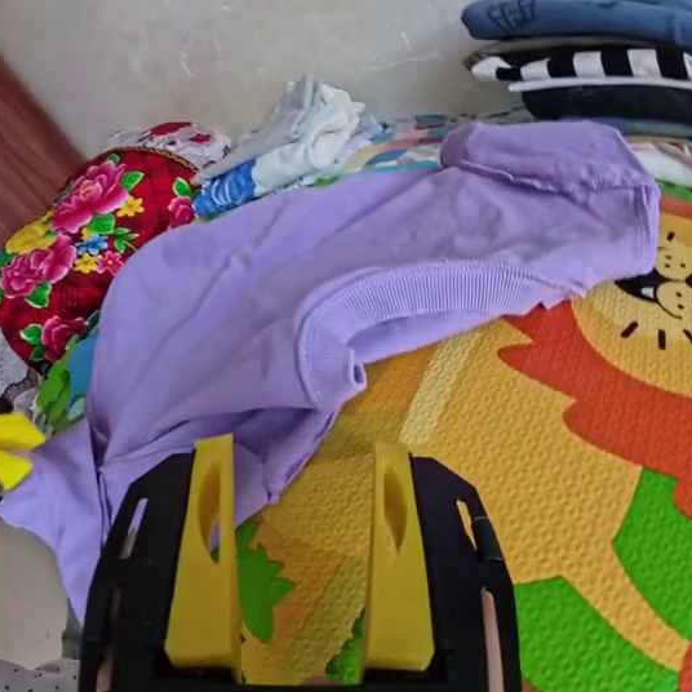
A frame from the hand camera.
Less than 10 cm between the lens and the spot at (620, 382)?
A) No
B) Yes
A) No
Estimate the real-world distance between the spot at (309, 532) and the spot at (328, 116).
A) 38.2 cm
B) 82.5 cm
B) 82.5 cm
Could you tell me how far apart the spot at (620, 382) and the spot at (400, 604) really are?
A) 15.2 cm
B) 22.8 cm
B) 22.8 cm
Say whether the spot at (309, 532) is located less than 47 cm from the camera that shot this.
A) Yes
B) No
A) Yes
